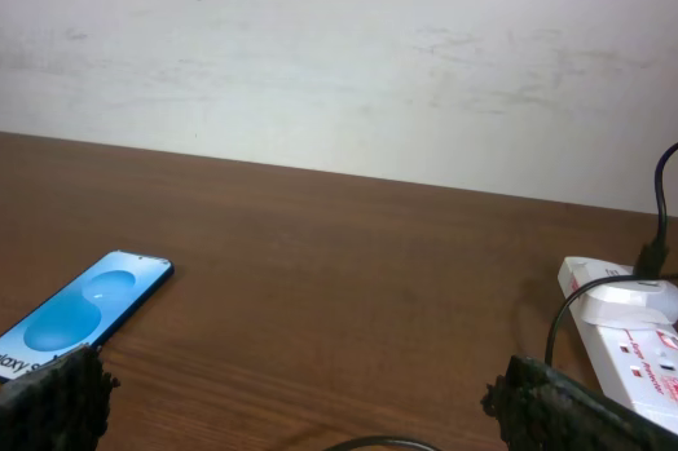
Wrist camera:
Along where the gripper points, the separation between its tips and the phone at x=74, y=321 is 19.7cm.
For the fingers to line up with the white elongated power strip at x=652, y=379, the hand should shift 23.0cm to the right.
The left/right gap between the gripper fingers and the phone at x=74, y=321 measures 18.7cm to the left.
In the gripper's forward direction, the gap from the tips to the white elongated power strip at x=652, y=379 measures 13.7cm.
